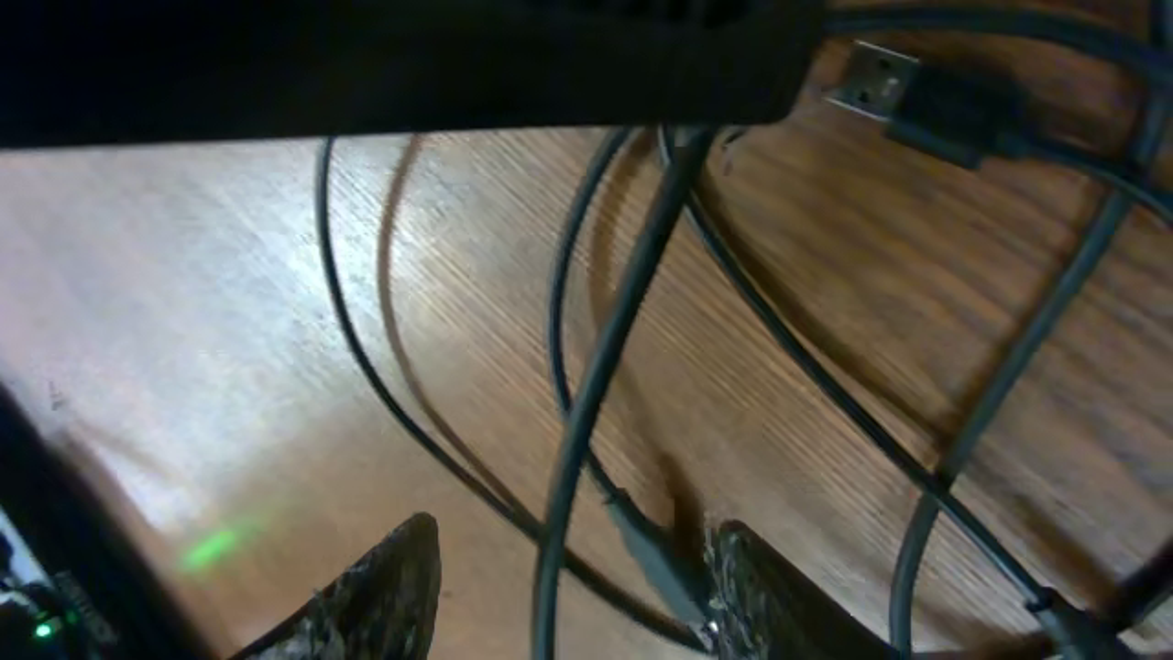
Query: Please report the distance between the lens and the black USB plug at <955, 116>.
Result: Around 4.2 in.
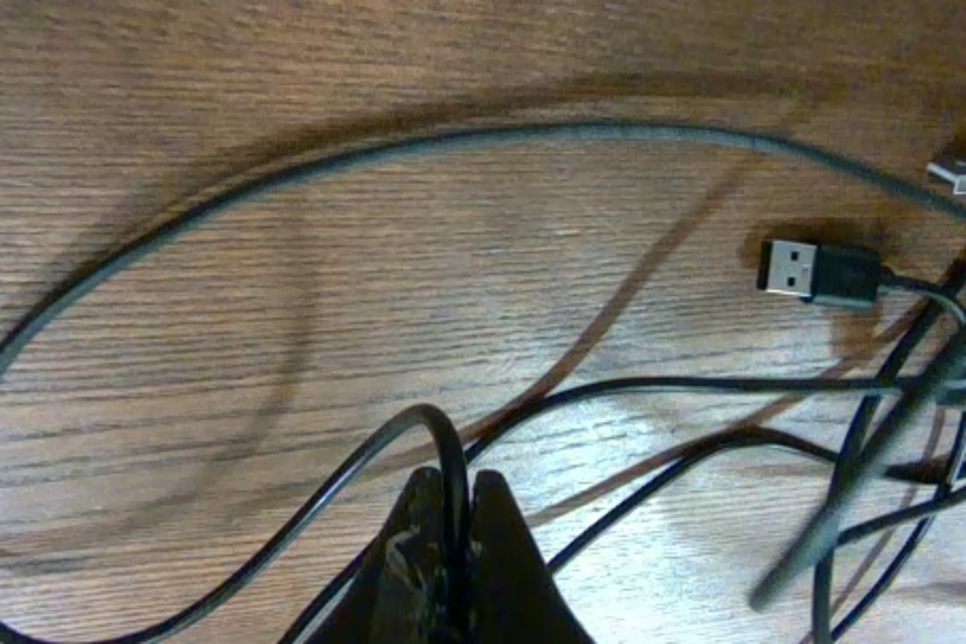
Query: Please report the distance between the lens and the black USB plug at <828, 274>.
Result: Around 6.4 in.
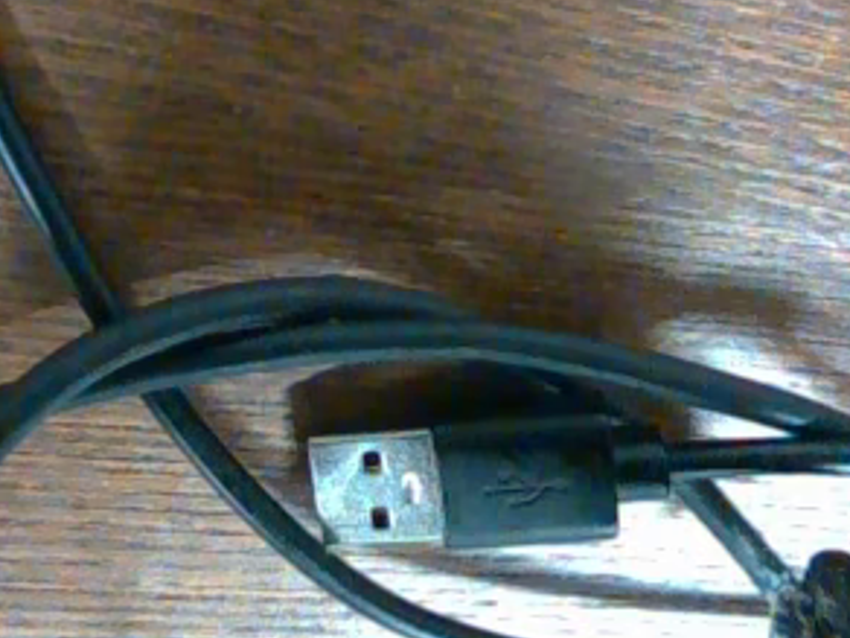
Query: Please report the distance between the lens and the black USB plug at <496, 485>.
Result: Around 3.7 in.
